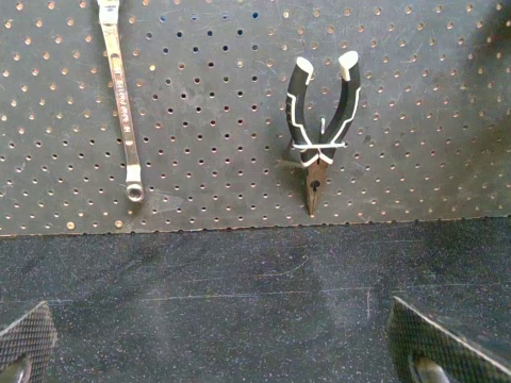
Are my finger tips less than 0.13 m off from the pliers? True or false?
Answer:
False
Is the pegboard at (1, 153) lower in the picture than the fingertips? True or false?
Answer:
False.
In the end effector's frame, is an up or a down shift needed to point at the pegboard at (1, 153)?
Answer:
To aim directly at the pegboard at (1, 153), the end effector must shift, in its own frame, down.
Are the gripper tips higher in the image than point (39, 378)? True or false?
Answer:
True.
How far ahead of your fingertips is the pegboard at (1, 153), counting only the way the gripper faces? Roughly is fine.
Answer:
Ignoring sideways offset, the pegboard is ahead of the fingertips along the gripper's pointing direction by 0.23 m.
